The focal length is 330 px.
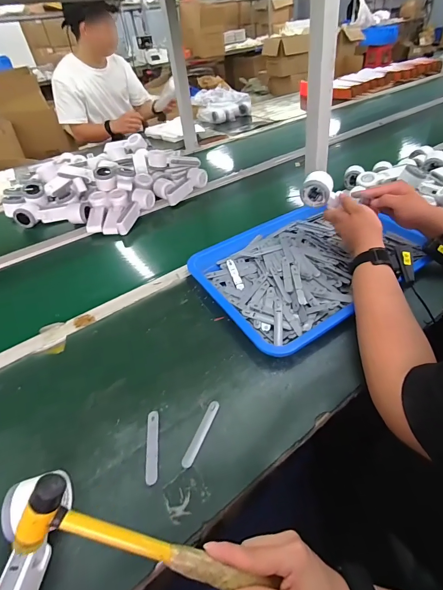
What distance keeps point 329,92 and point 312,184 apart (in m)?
0.240

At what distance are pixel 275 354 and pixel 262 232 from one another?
1.181 ft

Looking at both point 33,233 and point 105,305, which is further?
point 33,233

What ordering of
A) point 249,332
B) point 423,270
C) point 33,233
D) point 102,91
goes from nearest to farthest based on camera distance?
point 249,332
point 423,270
point 33,233
point 102,91

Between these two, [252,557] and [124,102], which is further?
[124,102]

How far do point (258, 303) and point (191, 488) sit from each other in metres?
0.306

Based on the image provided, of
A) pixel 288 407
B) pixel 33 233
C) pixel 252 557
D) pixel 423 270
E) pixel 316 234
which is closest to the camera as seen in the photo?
pixel 252 557

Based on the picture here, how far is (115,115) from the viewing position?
170.9 centimetres

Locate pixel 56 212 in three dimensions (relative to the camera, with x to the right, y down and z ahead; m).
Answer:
(-0.468, -0.240, 0.965)

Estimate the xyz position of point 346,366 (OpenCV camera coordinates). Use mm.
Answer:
(204, 114, 518)

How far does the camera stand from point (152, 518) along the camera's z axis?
41.1 centimetres

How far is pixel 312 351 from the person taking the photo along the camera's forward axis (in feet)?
1.788

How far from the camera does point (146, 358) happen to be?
0.588 m

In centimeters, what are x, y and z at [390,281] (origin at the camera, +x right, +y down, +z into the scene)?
(27.8, -2.3, 51.1)

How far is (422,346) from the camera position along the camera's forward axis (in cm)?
44.6

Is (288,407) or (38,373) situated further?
(38,373)

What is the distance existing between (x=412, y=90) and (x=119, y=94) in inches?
77.58

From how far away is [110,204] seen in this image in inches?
38.04

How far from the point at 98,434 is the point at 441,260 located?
0.669m

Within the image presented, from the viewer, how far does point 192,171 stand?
1.021 meters

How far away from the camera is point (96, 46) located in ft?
5.021

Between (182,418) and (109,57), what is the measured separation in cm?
184.2

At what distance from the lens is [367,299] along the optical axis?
50.6 centimetres
